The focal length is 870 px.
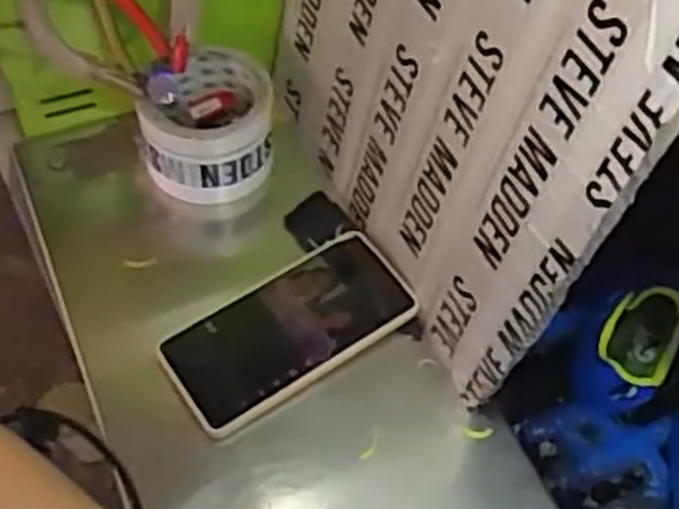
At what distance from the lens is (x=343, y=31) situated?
612mm

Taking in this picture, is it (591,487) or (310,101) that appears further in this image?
(310,101)

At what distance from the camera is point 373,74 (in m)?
0.588

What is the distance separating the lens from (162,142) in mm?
619

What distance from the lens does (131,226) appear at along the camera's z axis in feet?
2.582

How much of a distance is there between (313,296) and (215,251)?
142 mm

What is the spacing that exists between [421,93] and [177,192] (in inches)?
8.47

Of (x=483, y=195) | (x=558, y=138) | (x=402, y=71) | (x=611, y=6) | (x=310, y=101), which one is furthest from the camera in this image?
(x=310, y=101)

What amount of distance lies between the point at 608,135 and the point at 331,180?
31.2 centimetres

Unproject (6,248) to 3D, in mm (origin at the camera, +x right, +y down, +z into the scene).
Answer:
(-595, -11, 1573)

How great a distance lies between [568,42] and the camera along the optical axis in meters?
0.408

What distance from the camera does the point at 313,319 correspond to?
0.594m

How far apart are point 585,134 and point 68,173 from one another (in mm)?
440

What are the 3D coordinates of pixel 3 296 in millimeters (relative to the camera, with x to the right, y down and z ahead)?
(-570, 70, 1496)

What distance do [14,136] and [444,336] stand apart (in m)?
0.381

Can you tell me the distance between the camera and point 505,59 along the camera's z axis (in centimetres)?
45.9

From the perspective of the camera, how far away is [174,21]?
1.991 ft

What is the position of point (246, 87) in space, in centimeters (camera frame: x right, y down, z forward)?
(-7.1, -12.9, 67.5)

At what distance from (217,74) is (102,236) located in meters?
0.215

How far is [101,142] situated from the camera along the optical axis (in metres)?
0.718

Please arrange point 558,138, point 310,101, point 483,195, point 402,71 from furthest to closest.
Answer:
point 310,101 > point 402,71 > point 483,195 > point 558,138

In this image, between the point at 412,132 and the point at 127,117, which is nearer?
the point at 412,132
